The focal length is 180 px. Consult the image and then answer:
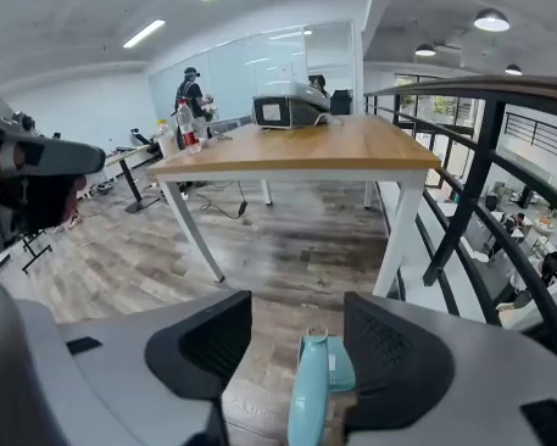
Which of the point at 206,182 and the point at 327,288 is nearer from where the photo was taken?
the point at 327,288

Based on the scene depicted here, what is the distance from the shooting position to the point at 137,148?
1.931 m

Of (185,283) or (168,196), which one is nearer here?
(168,196)

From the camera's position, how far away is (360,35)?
2.090 meters

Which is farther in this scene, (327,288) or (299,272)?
(299,272)

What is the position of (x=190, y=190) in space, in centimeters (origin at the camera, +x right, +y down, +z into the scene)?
(-119.8, -41.8, 238.7)

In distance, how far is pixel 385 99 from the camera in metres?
4.491

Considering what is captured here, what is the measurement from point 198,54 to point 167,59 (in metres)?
1.051

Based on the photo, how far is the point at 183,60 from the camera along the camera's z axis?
127.34 inches

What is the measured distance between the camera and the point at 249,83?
10.547 ft

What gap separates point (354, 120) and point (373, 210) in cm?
82.7

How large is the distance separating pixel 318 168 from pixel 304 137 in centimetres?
27.3

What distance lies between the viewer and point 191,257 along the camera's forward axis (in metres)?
1.337

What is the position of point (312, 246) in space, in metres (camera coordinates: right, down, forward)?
(0.231, 0.165, 1.245)

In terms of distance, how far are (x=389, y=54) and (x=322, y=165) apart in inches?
256.76

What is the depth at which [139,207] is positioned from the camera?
2193mm

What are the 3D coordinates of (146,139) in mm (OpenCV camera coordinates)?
(-3692, -2189, 4265)

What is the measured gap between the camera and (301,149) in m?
0.513

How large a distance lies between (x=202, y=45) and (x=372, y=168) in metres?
4.967

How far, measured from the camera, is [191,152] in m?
0.719

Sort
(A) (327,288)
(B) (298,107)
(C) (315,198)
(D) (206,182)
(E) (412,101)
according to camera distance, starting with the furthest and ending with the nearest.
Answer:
1. (E) (412,101)
2. (D) (206,182)
3. (C) (315,198)
4. (A) (327,288)
5. (B) (298,107)

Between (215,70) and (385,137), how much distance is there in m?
4.460

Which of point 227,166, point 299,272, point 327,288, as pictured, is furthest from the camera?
point 299,272
